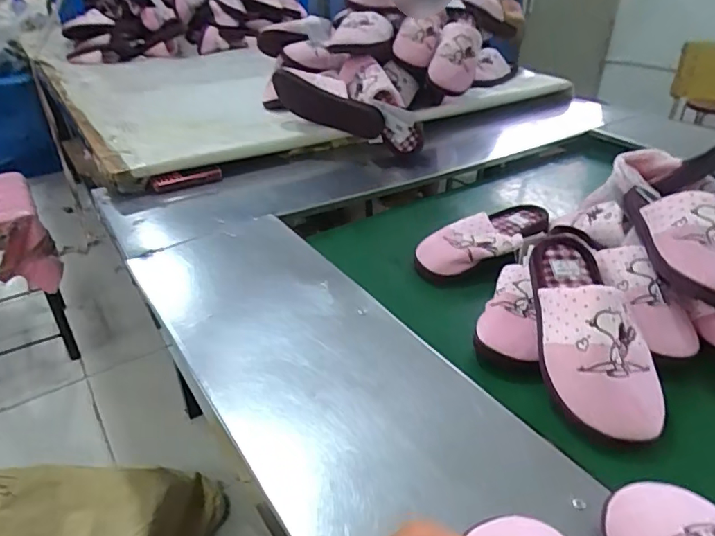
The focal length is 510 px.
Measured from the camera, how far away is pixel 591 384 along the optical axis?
49.0 centimetres

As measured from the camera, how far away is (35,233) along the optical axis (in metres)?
1.335

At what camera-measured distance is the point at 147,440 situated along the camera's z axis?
1.348 meters

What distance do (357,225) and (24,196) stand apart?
1.057m

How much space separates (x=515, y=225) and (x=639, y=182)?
18.5cm

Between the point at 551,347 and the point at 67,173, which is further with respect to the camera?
the point at 67,173

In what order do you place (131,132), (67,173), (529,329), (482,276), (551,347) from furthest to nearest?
(67,173), (131,132), (482,276), (529,329), (551,347)

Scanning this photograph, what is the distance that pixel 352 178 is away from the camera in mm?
1057

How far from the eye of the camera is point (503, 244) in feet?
2.478

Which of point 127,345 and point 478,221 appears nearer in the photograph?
point 478,221

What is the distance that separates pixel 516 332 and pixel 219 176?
2.092 feet

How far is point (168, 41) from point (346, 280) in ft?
4.694

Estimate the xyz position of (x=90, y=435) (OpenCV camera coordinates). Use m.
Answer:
(-0.734, 0.460, 1.393)

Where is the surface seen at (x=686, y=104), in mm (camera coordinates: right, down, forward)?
(1375, -684, 2141)

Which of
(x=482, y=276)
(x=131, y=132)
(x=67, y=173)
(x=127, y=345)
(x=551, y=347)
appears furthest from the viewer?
(x=67, y=173)

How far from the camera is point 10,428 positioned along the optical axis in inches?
55.63

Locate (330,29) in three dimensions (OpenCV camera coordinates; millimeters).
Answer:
(-60, -542, 1156)

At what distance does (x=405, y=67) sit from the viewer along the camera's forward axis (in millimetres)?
1118

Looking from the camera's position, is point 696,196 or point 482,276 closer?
point 696,196

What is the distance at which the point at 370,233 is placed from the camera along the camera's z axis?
0.874m

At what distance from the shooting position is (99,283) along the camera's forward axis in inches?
77.24

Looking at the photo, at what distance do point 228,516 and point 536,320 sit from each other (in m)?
0.901

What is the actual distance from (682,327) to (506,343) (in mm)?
204
